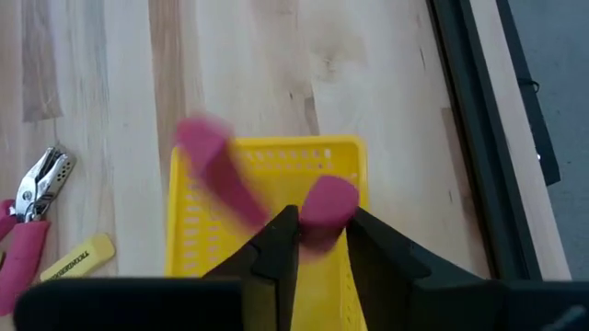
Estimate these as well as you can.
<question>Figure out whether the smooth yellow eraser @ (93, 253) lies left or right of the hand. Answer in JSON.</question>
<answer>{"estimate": "left"}</answer>
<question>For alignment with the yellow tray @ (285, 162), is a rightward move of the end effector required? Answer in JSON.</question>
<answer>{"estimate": false}</answer>
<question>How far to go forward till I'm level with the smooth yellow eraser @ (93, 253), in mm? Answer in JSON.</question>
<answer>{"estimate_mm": 100}</answer>
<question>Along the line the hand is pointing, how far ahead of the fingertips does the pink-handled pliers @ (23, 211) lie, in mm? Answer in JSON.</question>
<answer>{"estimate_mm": 120}</answer>
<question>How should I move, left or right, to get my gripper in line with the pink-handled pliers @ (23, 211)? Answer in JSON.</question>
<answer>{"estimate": "left"}</answer>
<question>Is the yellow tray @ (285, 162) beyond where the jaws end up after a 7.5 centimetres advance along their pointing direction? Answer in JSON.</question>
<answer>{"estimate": true}</answer>
